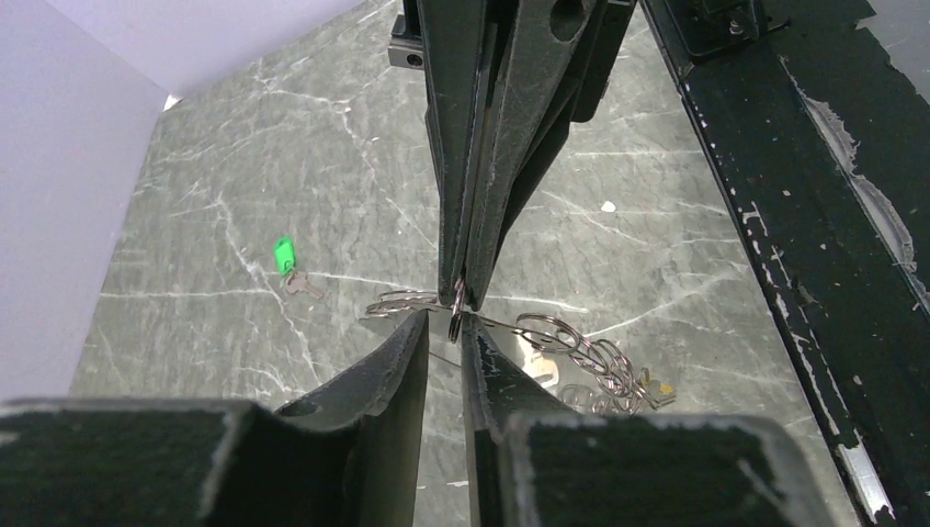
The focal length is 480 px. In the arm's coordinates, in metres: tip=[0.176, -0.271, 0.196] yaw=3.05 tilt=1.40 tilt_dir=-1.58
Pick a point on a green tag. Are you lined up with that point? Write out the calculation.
Green tag: at (285, 258)
Going straight down, the gripper lands at: (584, 420)
Error right in the picture ~ -0.278 m
Error up in the picture ~ 0.174 m
Picture right, in the arm's axes = (cos(yaw), sin(yaw)) = (cos(3.05), sin(3.05)) = (-0.996, 0.091)
Picture up, in the arm's axes = (-sin(yaw), cos(yaw)) = (-0.091, -0.996)
Move = error right * picture right + error up * picture up = -0.278 * (-0.996, 0.091) + 0.174 * (-0.091, -0.996) = (0.261, -0.199) m
Target = tip + move = (0.176, -0.271) + (0.261, -0.199) = (0.437, -0.470) m
Distance to move = sqrt(0.261**2 + (-0.199)**2) = 0.328 m
Lined up (within 0.02 m)? 0.328 >= 0.02, so no
